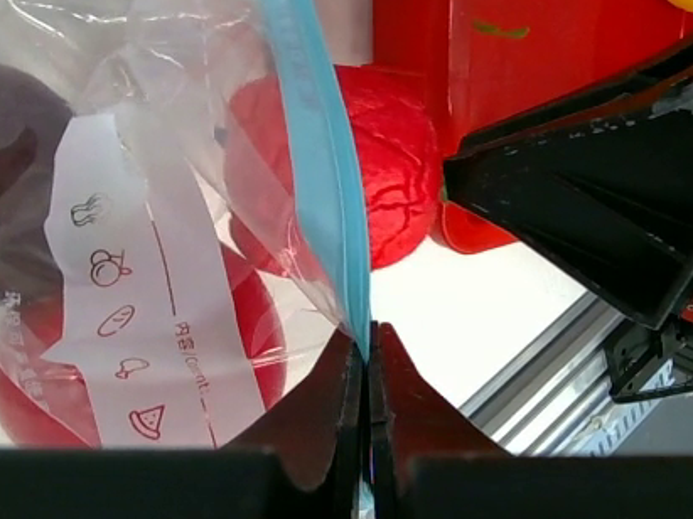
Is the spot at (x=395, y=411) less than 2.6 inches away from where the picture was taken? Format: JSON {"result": false}
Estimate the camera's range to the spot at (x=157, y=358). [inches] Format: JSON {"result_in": 6.6}
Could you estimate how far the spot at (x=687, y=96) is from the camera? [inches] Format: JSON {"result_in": 5.9}
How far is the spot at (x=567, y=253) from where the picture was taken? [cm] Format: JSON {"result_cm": 19.5}
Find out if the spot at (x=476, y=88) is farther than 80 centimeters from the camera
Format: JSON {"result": false}
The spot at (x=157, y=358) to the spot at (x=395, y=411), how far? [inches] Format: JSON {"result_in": 3.8}
